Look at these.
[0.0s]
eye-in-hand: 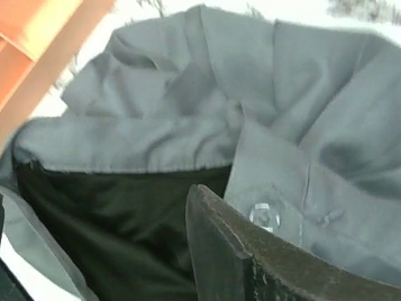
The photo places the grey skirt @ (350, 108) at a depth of 0.356 meters.
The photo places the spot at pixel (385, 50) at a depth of 0.372 meters.
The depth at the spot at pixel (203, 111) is 0.392 meters.
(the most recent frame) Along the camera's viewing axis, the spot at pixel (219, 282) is 0.105 meters out.
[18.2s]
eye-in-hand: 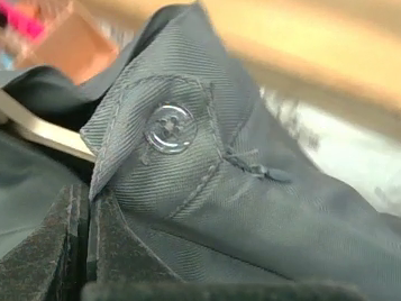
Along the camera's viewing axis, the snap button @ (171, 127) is 0.151 meters out.
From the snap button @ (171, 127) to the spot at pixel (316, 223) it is 0.055 meters.
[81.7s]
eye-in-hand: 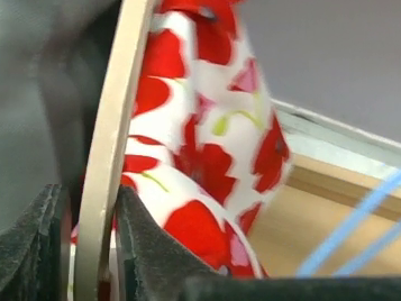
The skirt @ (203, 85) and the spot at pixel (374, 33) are 0.377 meters apart.
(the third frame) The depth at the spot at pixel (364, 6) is 0.525 meters.
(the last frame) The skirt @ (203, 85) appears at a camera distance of 0.227 meters.
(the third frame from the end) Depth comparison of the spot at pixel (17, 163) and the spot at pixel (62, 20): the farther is the spot at pixel (62, 20).
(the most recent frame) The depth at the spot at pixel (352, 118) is 0.667 meters.
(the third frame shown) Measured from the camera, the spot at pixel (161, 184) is 0.173 meters away.
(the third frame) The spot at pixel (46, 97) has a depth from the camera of 0.167 meters.
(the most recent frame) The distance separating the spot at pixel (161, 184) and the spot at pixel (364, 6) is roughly 0.424 meters.
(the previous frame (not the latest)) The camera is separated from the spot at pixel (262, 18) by 0.607 meters.
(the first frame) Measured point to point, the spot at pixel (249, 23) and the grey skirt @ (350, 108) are 0.118 meters apart.
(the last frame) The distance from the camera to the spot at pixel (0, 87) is 0.155 meters.
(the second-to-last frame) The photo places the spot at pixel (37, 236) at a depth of 0.096 meters.
